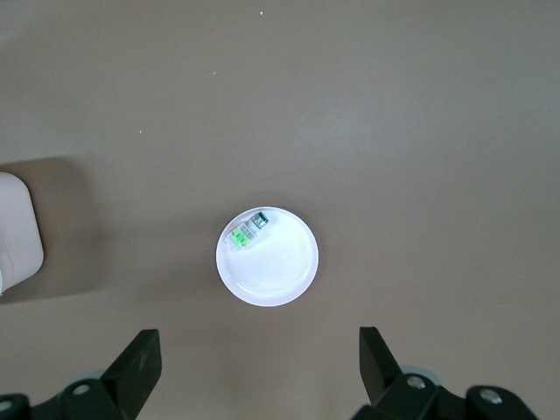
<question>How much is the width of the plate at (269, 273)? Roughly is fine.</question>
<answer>0.18 m</answer>
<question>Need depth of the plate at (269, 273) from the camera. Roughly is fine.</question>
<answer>0.63 m</answer>
